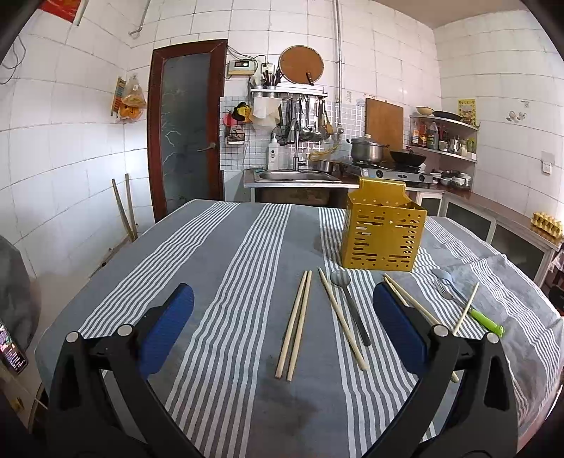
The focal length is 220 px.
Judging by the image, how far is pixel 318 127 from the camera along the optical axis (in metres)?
1.563

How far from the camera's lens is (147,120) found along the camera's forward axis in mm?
1377

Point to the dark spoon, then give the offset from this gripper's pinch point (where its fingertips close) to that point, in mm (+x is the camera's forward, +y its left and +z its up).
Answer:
[349, 303], offset (167, -101, -82)

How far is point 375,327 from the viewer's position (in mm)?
249

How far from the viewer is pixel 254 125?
1548 mm

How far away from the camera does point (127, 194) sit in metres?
1.495

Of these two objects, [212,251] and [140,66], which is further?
[140,66]

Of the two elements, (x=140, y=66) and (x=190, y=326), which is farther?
(x=140, y=66)

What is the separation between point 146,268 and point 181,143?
1493 millimetres

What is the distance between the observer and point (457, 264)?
1.224 feet

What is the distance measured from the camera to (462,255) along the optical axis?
407 mm

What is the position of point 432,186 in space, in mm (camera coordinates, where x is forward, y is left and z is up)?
(1441, -1223, 309)

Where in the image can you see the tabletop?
[226,282]

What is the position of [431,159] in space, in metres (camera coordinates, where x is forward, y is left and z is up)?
(1.852, -1.614, 0.707)

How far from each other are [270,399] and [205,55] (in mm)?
1976

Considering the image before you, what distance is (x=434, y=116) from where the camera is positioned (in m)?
1.506

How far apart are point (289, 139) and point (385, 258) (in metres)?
1.340

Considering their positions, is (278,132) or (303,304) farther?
(278,132)

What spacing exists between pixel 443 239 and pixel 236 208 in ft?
2.113
